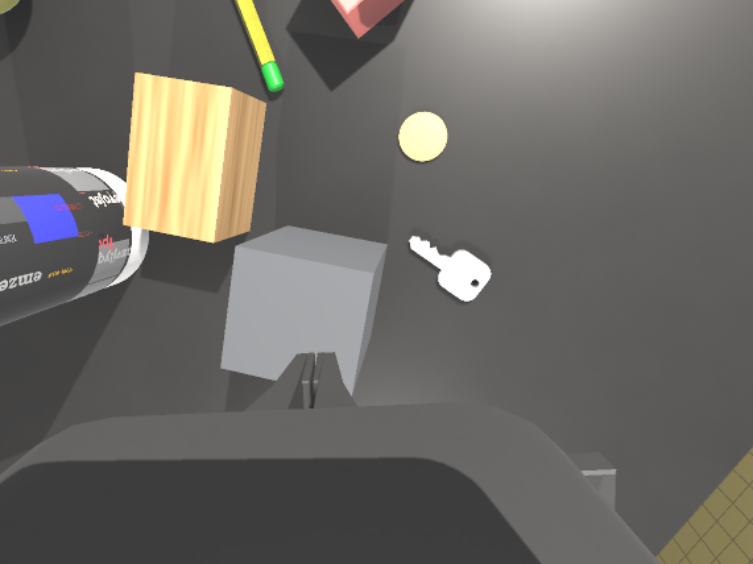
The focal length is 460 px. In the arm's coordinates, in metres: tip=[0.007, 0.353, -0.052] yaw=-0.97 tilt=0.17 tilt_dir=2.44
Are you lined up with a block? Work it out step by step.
Block: at (301, 301)
Spot straight below the gripper: (335, 341)
Offset right in the picture ≈ -0.011 m
Offset up in the picture ≈ 0.015 m
Picture right, in the arm's axes = (cos(yaw), sin(yaw)) = (cos(-0.97), sin(-0.97)) = (0.565, -0.825)
Picture up, in the arm's axes = (-sin(yaw), cos(yaw)) = (0.825, 0.565)
Move = offset right × picture right + offset up × picture up = -0.011 × (0.565, -0.825) + 0.015 × (0.825, 0.565) = (0.006, 0.018) m
New position = tip + move = (0.007, 0.353) + (0.006, 0.018) = (0.013, 0.371) m
Length of the move = √(0.006² + 0.018²) = 0.019 m
Lined up (within 0.02 m)? 0.019 < 0.02, so yes
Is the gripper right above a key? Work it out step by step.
Key: at (455, 269)
Spot straight below the gripper: (335, 341)
Offset right in the picture ≈ 0.048 m
Offset up in the picture ≈ 0.013 m
Picture right, in the arm's axes = (cos(yaw), sin(yaw)) = (cos(-0.97), sin(-0.97)) = (0.565, -0.825)
Picture up, in the arm's axes = (-sin(yaw), cos(yaw)) = (0.825, 0.565)
Move = offset right × picture right + offset up × picture up = 0.048 × (0.565, -0.825) + 0.013 × (0.825, 0.565) = (0.038, -0.032) m
New position = tip + move = (0.007, 0.353) + (0.038, -0.032) = (0.045, 0.321) m
Length of the move = √(0.038² + (-0.032)²) = 0.050 m
Lined up (within 0.02 m)? 0.050 ≥ 0.02, so no
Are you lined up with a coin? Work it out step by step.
Coin: at (422, 136)
Spot straight below the gripper: (335, 341)
Offset right in the picture ≈ 0.033 m
Offset up in the picture ≈ 0.077 m
Picture right, in the arm's axes = (cos(yaw), sin(yaw)) = (cos(-0.97), sin(-0.97)) = (0.565, -0.825)
Picture up, in the arm's axes = (-sin(yaw), cos(yaw)) = (0.825, 0.565)
Move = offset right × picture right + offset up × picture up = 0.033 × (0.565, -0.825) + 0.077 × (0.825, 0.565) = (0.082, 0.016) m
New position = tip + move = (0.007, 0.353) + (0.082, 0.016) = (0.089, 0.369) m
Length of the move = √(0.082² + 0.016²) = 0.084 m
Lined up (within 0.02 m)? 0.084 ≥ 0.02, so no
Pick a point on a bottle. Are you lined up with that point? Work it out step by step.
Bottle: at (23, 243)
Spot straight below the gripper: (335, 341)
Offset right in the picture ≈ -0.112 m
Offset up in the picture ≈ 0.039 m
Picture right, in the arm's axes = (cos(yaw), sin(yaw)) = (cos(-0.97), sin(-0.97)) = (0.565, -0.825)
Picture up, in the arm's axes = (-sin(yaw), cos(yaw)) = (0.825, 0.565)
Move = offset right × picture right + offset up × picture up = -0.112 × (0.565, -0.825) + 0.039 × (0.825, 0.565) = (-0.031, 0.114) m
New position = tip + move = (0.007, 0.353) + (-0.031, 0.114) = (-0.024, 0.467) m
Length of the move = √((-0.031)² + 0.114²) = 0.118 m
Lined up (within 0.02 m)? 0.118 ≥ 0.02, so no
